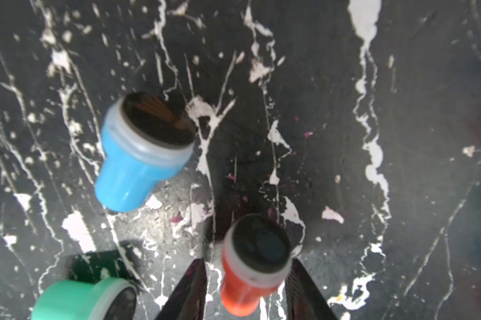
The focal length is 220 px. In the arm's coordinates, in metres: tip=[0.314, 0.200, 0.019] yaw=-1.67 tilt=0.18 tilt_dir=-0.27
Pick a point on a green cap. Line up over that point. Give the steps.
Green cap: pixel (79, 310)
Going straight down, the gripper lands at: (249, 270)
Error right in the picture ≈ -0.066 m
Error up in the picture ≈ -0.007 m
Picture right, in the arm's axes = (cos(yaw), sin(yaw)) = (cos(-1.67), sin(-1.67)) = (-0.099, -0.995)
Picture up, in the arm's axes = (-sin(yaw), cos(yaw)) = (0.995, -0.099)
Move = error right * picture right + error up * picture up = -0.066 * (-0.099, -0.995) + (-0.007) * (0.995, -0.099) = (0.000, 0.066) m
New position = tip + move = (0.314, 0.200) + (0.000, 0.066) = (0.314, 0.266) m
Length of the move = sqrt(0.000^2 + 0.066^2) = 0.066 m
Already lined up (within 0.02 m)? 0.066 >= 0.02, so no
